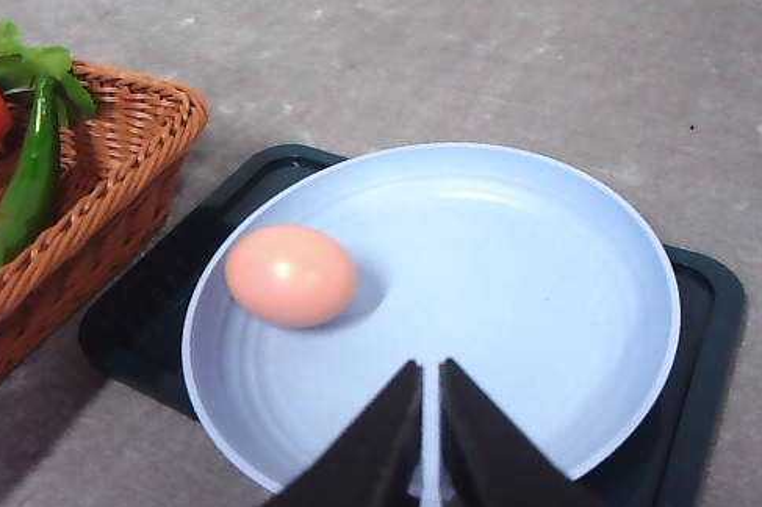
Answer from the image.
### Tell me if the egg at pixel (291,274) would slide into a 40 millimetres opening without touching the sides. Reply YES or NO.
NO

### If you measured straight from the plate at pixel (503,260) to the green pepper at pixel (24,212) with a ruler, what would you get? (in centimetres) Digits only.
23.6

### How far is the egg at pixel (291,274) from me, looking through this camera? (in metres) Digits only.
0.290

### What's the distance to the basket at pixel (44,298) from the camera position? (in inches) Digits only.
12.0

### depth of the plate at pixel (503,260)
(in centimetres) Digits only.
32.9

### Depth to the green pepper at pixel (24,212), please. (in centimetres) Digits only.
35.1

